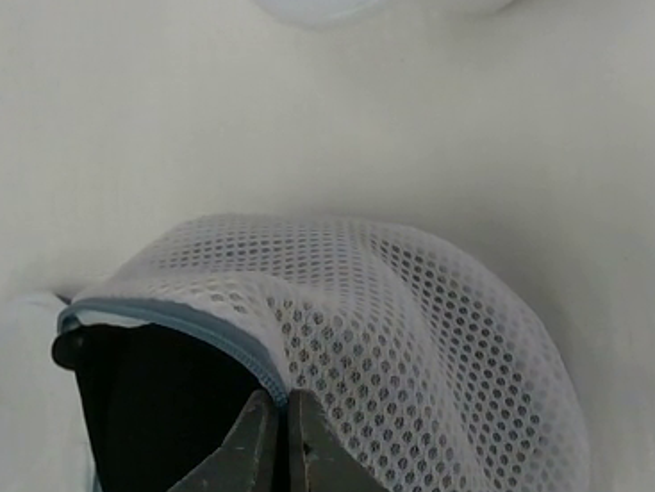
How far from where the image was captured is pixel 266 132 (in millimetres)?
312

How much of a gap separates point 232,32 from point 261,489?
0.275 m

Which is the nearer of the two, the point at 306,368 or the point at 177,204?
the point at 306,368

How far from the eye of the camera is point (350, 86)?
0.956ft

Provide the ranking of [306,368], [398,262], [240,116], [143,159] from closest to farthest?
1. [306,368]
2. [398,262]
3. [240,116]
4. [143,159]

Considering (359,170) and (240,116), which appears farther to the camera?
(240,116)

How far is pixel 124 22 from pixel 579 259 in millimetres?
264

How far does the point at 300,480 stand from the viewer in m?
0.093

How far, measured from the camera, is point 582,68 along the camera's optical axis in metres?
0.243

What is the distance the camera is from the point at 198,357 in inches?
8.33

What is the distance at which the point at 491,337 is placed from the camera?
189 millimetres

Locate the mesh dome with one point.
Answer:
[429,377]

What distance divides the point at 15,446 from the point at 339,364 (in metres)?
0.305

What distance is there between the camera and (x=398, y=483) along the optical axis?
0.519 ft

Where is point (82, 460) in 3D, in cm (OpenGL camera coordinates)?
(-12.7, -11.1, -35.0)

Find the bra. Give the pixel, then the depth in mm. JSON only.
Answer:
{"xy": [161, 394], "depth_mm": 221}

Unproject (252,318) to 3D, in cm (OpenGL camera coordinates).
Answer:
(-1.6, -1.5, -14.6)

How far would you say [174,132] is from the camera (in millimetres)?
342

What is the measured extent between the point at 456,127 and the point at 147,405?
148 millimetres
